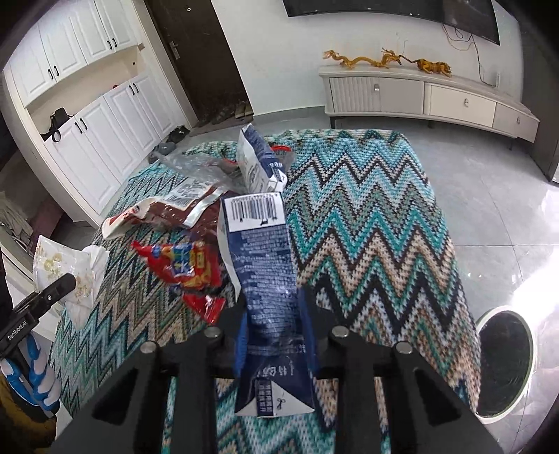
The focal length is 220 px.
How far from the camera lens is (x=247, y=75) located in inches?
49.61

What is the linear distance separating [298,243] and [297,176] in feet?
0.343

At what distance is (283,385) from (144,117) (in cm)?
241.7

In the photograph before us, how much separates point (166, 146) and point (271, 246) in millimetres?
2200

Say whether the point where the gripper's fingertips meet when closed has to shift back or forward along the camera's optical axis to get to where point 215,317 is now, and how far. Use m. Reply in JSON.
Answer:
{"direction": "forward", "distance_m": 0.048}

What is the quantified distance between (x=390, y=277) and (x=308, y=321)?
106mm

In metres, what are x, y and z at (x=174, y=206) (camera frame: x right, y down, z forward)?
(-0.100, -0.028, 0.191)

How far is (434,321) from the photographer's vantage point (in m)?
0.124

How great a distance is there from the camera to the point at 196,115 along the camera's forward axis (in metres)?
2.193

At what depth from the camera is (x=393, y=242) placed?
6.95 inches

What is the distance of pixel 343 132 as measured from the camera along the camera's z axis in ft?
0.971

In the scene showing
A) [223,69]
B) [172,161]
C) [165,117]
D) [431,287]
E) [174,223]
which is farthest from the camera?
[165,117]

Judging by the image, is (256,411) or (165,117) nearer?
(256,411)

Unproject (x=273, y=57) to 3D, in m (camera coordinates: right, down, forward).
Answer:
(-0.021, -1.218, 1.099)

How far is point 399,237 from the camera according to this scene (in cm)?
17.8

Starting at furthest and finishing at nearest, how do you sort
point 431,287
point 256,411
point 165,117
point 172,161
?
point 165,117 > point 172,161 > point 431,287 > point 256,411

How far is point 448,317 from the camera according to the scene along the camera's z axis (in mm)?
120

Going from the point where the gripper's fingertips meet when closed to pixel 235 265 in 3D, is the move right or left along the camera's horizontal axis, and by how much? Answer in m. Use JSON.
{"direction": "left", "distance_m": 0.024}

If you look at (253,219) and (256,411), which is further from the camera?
(253,219)

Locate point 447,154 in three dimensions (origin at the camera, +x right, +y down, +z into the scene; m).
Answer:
(0.975, -0.463, 0.875)

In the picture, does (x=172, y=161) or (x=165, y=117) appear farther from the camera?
(x=165, y=117)

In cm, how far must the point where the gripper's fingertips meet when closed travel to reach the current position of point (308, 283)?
5.6

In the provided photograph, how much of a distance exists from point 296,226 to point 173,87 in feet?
8.301

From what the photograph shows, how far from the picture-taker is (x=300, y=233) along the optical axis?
0.700 feet

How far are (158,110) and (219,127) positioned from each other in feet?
2.644

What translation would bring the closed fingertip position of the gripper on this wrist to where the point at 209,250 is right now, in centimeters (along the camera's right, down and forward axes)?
(-6.0, -2.3, 5.2)

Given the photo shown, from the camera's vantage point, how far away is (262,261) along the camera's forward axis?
119mm
